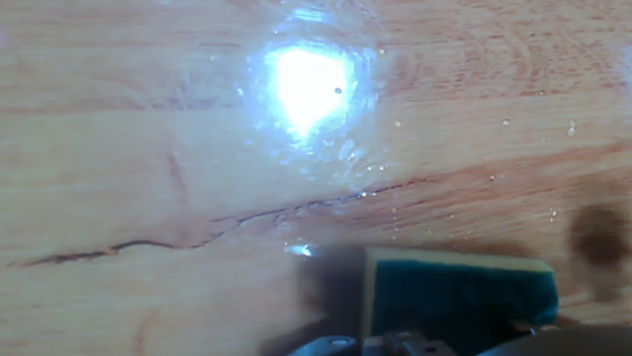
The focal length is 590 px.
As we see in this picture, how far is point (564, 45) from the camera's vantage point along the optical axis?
0.795ft

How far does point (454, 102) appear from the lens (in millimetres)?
243

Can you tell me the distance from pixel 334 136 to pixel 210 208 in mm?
58

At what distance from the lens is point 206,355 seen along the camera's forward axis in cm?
24.4

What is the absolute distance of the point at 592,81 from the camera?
243 mm

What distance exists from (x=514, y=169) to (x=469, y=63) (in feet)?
0.16

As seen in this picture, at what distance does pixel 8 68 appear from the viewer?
241 millimetres

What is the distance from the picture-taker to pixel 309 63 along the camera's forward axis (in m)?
0.24

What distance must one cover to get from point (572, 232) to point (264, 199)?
0.426 feet

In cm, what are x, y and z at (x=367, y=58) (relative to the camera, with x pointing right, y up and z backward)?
(2.1, 4.9, -24.2)

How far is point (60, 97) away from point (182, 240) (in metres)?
0.07

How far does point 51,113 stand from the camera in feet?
0.79

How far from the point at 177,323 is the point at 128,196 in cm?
5.5

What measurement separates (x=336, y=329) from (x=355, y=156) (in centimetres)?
7.2

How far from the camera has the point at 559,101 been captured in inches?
9.56

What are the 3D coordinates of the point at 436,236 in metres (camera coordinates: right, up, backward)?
(0.050, -0.024, -0.244)

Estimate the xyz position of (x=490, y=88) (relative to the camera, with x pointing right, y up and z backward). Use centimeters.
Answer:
(7.2, 3.7, -24.3)

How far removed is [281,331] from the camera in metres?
0.24
